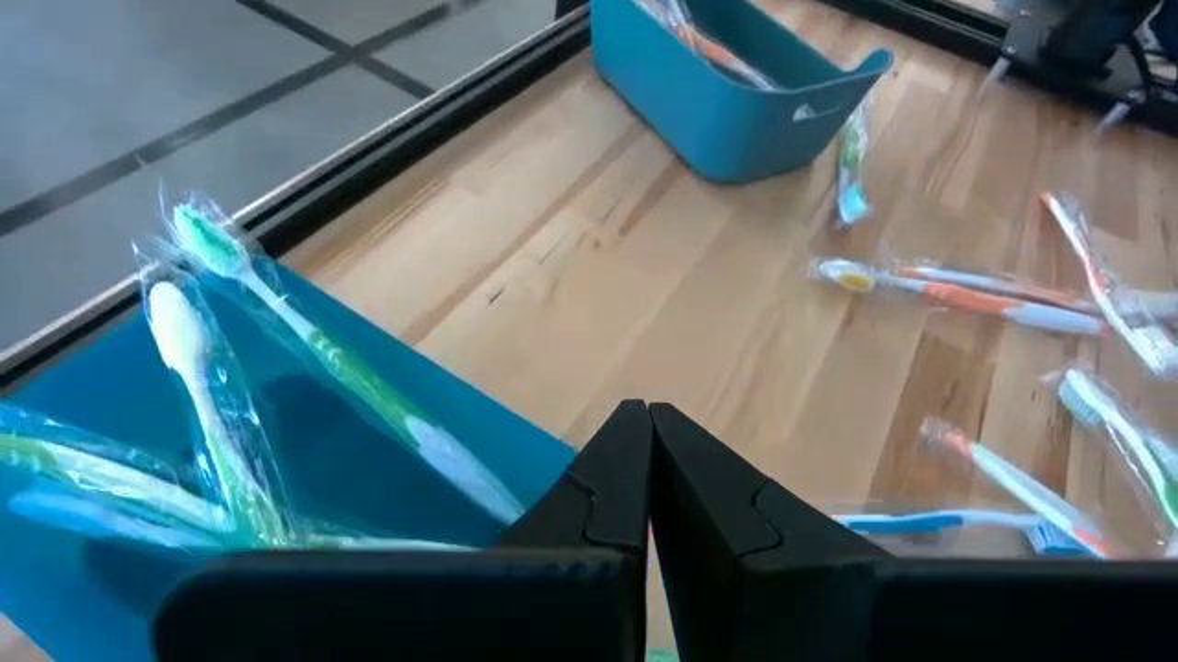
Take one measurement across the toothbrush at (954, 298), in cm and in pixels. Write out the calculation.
Physical span ≈ 18.2 cm
Edge pixels: (814, 267), (1101, 332)
Span in pixels = √((1101 - 814)² + (332 - 267)²) = 294 px
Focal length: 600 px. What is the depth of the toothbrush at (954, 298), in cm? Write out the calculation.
Depth = focal length · physical span / span in pixels = 600 · 18.2 / 294 = 37.1 cm
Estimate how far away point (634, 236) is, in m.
0.367
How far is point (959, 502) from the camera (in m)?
0.283
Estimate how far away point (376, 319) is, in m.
0.305
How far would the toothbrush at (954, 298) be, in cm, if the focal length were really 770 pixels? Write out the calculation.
Depth = focal length · physical span / span in pixels = 770 · 18.2 / 294 = 47.7 cm
